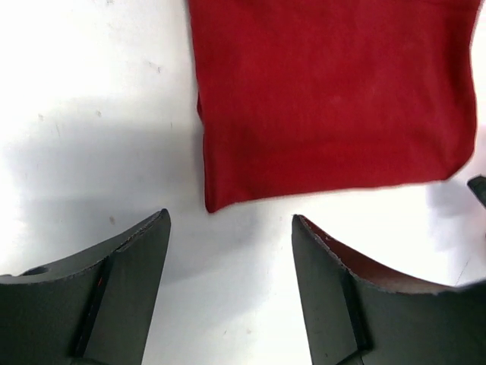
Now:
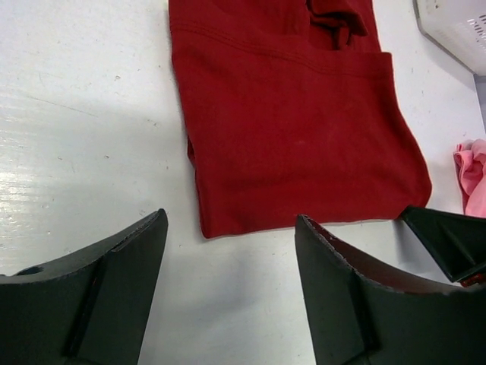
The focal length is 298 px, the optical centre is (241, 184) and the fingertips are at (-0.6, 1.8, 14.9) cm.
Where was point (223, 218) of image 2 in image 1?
[231, 191]
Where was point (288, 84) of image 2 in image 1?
[336, 14]
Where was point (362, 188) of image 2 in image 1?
[395, 153]
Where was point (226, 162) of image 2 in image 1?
[241, 126]
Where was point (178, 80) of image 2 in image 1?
[192, 11]
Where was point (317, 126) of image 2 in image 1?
[360, 76]
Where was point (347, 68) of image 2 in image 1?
out of view
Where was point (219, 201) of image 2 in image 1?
[227, 173]
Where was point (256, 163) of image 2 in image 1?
[276, 128]
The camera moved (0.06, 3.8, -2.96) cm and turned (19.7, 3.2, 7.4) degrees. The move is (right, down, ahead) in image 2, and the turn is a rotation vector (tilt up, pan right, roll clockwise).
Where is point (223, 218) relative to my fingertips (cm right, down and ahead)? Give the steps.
Same point in image 1: (231, 191)
Lens distortion: small
With the camera's turn undone = (231, 191) rotated by (-19.7, -3.2, -7.4) degrees = (221, 301)
Shift in y = 301 - 218 = 83 px
Pixels from centre = 301 - 184 = 117 px
Depth = (focal length * move down - pixels from centre * move ahead) / shift = (298 * 3.8 - 117 * (-2.96)) / 83 = (1132.4 - (-346.32)) / 83 = 1478.72 / 83 = 17.8 cm
Right of the camera = (x - centre x) * depth / focal length = (223 - 241) * 17.8 / 298 = -1.1 cm
Down from the camera = (y - centre y) * depth / focal length = (218 - 184) * 17.8 / 298 = 2.0 cm
From the fingertips = (right, down, depth) - fingertips = (-1.1, 2.0, 17.8) - (-0.6, 1.8, 14.9) = (-0.5, 0.2, 2.9) cm
Between the fingers? no
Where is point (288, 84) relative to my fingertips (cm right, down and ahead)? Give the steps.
Same point in image 1: (336, 14)
Lens distortion: small
With the camera's turn undone = (336, 14) rotated by (-19.7, -3.2, -7.4) degrees = (294, 125)
Shift in y = 125 - 84 = 41 px
Pixels from centre = 125 - 184 = -59 px
Depth = (focal length * move down - pixels from centre * move ahead) / shift = (298 * 3.8 - (-59) * (-2.96)) / 41 = (1132.4 - 174.64) / 41 = 957.76 / 41 = 23.4 cm
Right of the camera = (x - centre x) * depth / focal length = (288 - 241) * 23.4 / 298 = 3.7 cm
Down from the camera = (y - centre y) * depth / focal length = (84 - 184) * 23.4 / 298 = -7.9 cm
From the fingertips = (right, down, depth) - fingertips = (3.7, -7.9, 23.4) - (-0.6, 1.8, 14.9) = (4.3, -9.7, 8.5) cm
Between the fingers? no
